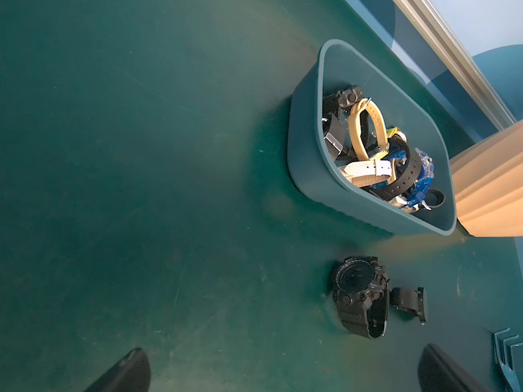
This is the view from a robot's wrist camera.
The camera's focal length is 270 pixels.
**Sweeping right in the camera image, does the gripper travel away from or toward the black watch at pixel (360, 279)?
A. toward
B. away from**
A. toward

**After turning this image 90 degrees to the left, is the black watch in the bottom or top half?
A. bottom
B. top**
B. top

